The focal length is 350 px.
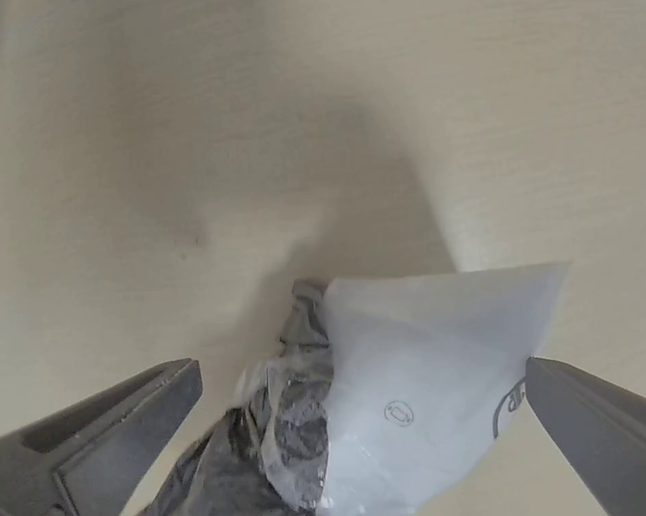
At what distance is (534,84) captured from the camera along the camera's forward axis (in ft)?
0.423

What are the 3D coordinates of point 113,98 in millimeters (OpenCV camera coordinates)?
(-100, -70, 142)

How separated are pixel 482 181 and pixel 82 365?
0.762ft

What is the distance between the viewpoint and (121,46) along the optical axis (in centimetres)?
13.5

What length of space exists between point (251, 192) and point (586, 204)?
159 millimetres

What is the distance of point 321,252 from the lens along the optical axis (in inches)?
6.12

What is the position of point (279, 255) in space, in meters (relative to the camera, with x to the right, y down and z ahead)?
(-0.019, -0.001, 0.157)

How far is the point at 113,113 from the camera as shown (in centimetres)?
14.4

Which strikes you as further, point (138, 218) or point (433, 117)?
point (138, 218)

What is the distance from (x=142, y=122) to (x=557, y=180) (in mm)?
195

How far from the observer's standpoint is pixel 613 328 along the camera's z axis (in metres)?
0.161

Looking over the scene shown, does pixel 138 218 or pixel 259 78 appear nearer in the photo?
pixel 259 78

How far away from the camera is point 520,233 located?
0.149 metres

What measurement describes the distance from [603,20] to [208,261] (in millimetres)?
226

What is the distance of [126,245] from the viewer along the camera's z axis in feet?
0.529

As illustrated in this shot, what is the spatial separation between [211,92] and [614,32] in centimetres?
20.0

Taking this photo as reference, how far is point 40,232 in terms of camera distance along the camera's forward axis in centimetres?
16.4

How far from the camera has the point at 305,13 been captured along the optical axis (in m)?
0.127

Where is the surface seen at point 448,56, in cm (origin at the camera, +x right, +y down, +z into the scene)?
(5.3, -8.5, 12.9)

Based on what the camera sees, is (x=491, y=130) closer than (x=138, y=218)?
Yes

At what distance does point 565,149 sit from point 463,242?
67 millimetres
